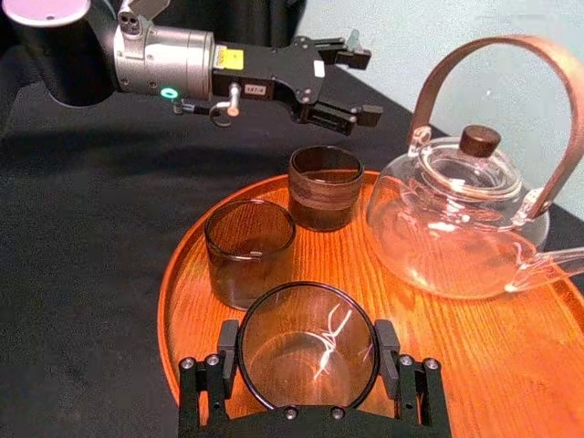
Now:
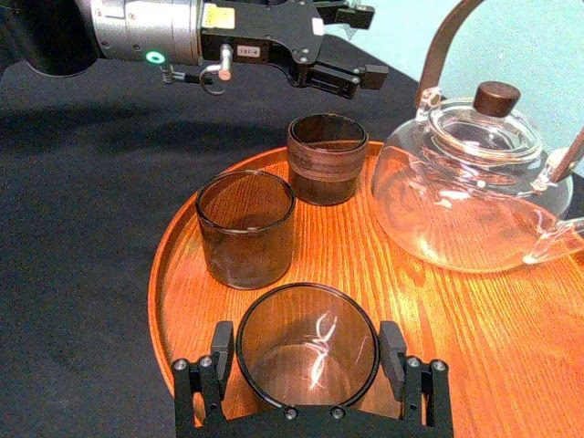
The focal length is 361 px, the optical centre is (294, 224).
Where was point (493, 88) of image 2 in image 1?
[476, 132]
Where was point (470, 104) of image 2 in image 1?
[457, 144]
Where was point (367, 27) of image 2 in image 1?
[364, 68]
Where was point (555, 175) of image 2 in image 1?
[531, 212]
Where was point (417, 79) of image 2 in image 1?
[411, 111]
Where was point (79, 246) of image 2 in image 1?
[90, 266]
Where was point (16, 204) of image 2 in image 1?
[30, 224]
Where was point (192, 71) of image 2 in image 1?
[201, 104]
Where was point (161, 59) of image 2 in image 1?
[175, 95]
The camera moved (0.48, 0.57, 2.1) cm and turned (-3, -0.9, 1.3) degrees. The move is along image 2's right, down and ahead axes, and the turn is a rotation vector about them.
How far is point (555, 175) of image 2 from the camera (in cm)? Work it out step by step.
Match in image 1: (531, 212)
Lens distortion: small
Corrected for the turn = (531, 212) rotated by (3, 0.9, -1.3) degrees = (540, 187)
Shift in x = 540 - 555 = -15 px
Pixels from centre = 540 - 294 = 246 px
Depth = (focal length * move right - pixels from centre * move ahead) / shift = (361 * 0.48 - 246 * 2.1) / (-15) = (173.28 - 516.6) / (-15) = -343.32 / (-15) = 22.9 cm
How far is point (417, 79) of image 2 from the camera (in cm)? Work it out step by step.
Match in image 1: (411, 111)
Lens distortion: small
Corrected for the turn = (411, 111) rotated by (3, 0.9, -1.3) degrees = (417, 86)
Shift in y = 86 - 79 = 7 px, too small to triangulate
Estimated depth ≈ 59.5 cm
